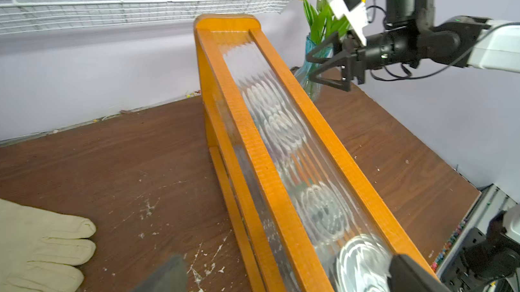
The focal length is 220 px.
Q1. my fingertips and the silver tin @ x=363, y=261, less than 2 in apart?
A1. No.

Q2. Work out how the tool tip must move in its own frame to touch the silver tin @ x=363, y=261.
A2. Right 2.6 in / down 3.1 in / forward 2.3 in.

